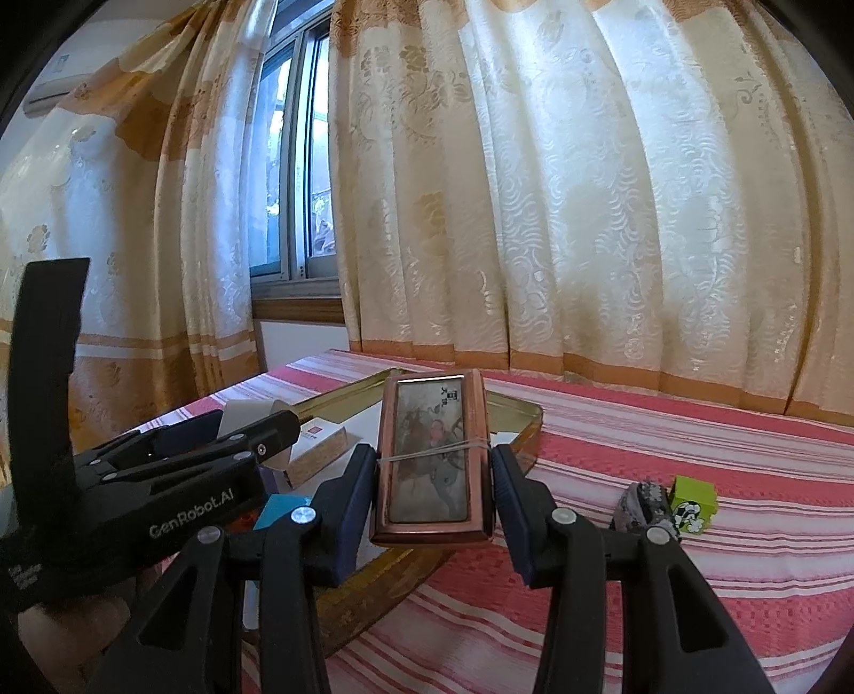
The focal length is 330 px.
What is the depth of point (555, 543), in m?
0.069
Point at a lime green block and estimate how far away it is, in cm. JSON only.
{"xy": [692, 497], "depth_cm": 17.1}
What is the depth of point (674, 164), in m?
0.289
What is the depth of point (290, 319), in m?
0.827
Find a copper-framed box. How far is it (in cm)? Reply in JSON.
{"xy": [401, 521], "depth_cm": 10.1}
